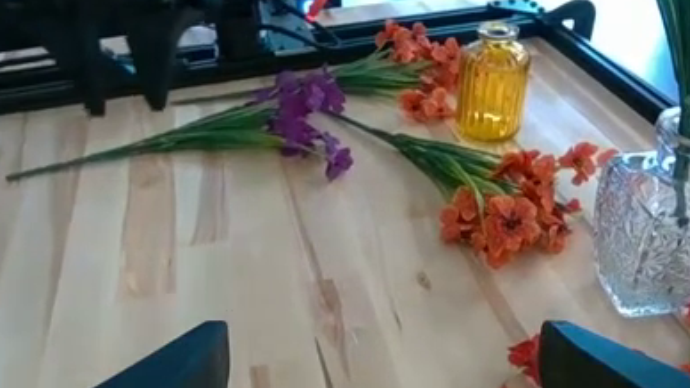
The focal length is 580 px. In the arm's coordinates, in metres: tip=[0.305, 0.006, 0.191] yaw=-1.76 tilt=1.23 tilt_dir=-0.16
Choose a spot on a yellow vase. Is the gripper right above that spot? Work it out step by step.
Yellow vase: at (495, 59)
Where the gripper would land: below the image
Gap right in the image ≈ 0.108 m
Gap up in the image ≈ 0.418 m
Image right, in the arm's axes = (cos(yaw), sin(yaw)) = (cos(-1.76), sin(-1.76)) = (-0.188, -0.982)
Image up, in the arm's axes = (-sin(yaw), cos(yaw)) = (0.982, -0.188)
Move = gap right × image right + gap up × image up = 0.108 × (-0.188, -0.982) + 0.418 × (0.982, -0.188) = (0.390, -0.185) m
New position = tip + move = (0.305, 0.006) + (0.390, -0.185) = (0.695, -0.179) m
Length of the move = √(0.390² + (-0.185)²) = 0.432 m
Lined up (within 0.02 m)? 0.432 ≥ 0.02, so no
